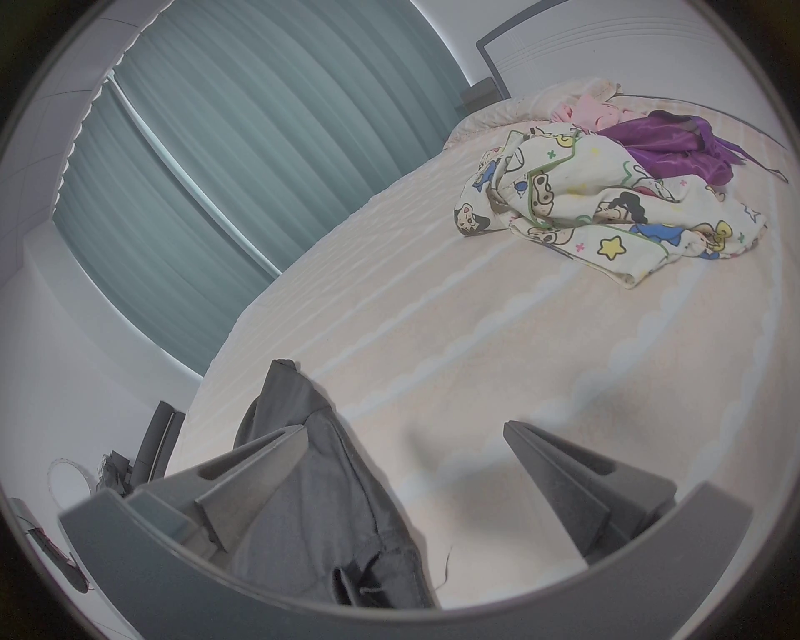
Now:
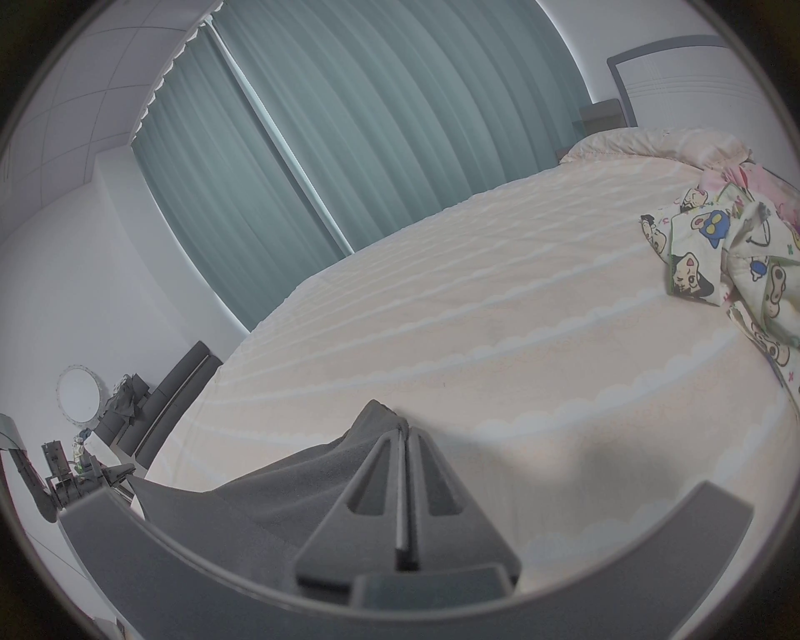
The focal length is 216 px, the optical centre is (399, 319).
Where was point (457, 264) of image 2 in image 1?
[345, 263]
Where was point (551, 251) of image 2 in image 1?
[401, 234]
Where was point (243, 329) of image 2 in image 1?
[198, 376]
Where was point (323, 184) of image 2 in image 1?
[239, 217]
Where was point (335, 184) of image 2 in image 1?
[250, 215]
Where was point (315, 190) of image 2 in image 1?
[233, 224]
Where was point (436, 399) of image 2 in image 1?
[322, 349]
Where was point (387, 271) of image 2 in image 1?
[303, 283]
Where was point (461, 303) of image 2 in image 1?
[342, 289]
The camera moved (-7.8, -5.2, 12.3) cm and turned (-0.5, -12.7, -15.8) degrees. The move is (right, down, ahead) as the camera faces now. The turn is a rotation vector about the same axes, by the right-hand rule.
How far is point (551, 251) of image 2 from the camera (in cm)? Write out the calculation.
Match in image 1: (401, 234)
Lens distortion: too large to triangulate
Depth ≈ 25.3 cm
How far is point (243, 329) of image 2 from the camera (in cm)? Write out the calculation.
Match in image 1: (198, 376)
Lens distortion: too large to triangulate
Depth ≈ 200.7 cm
